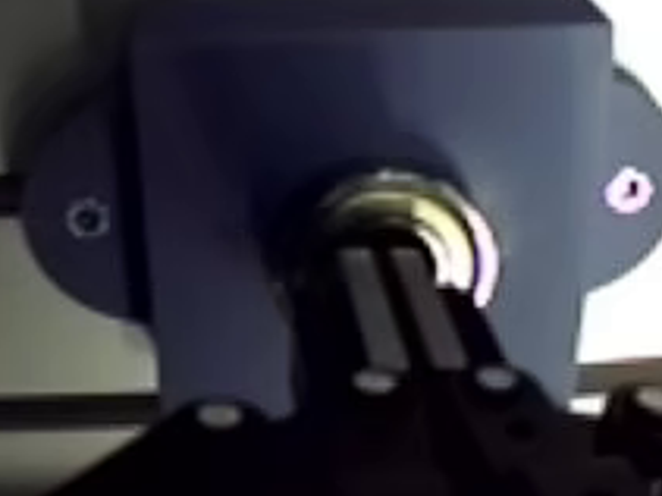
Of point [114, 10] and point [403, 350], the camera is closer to point [403, 350].
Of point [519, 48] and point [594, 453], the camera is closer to point [594, 453].
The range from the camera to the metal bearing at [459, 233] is 19 cm.
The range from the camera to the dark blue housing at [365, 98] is 18 cm.
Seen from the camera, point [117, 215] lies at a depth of 20 cm.
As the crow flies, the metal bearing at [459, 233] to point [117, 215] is 6 cm.
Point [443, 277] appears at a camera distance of 19 cm.
